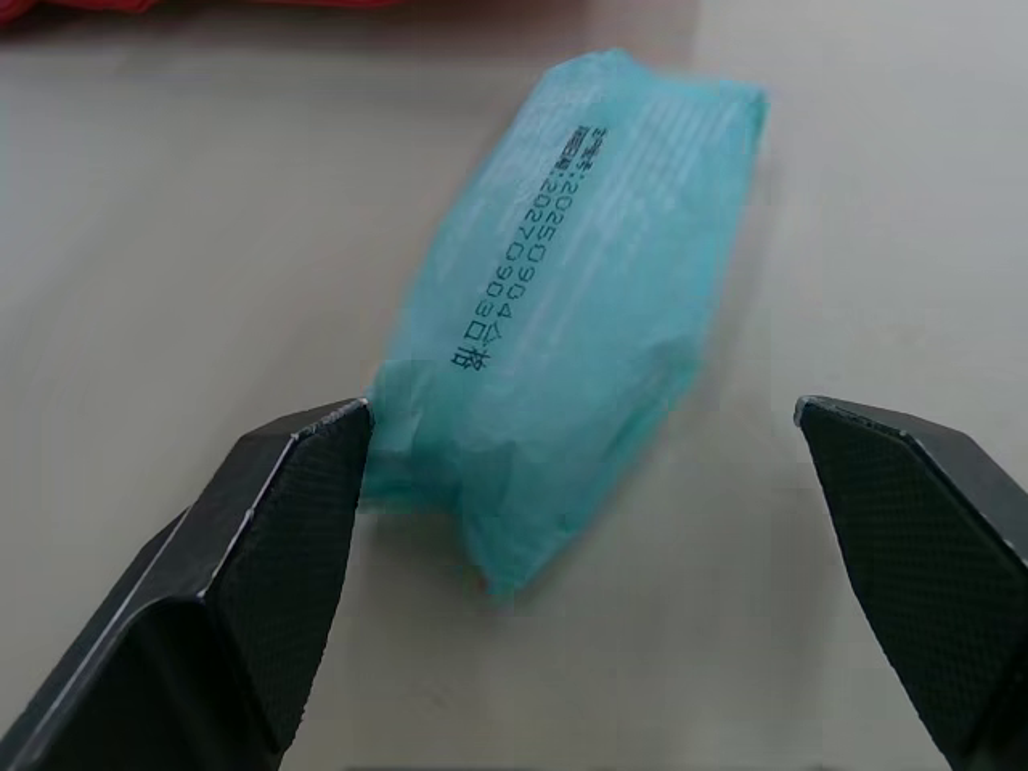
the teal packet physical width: 2.1in.
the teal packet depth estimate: 4.1in.
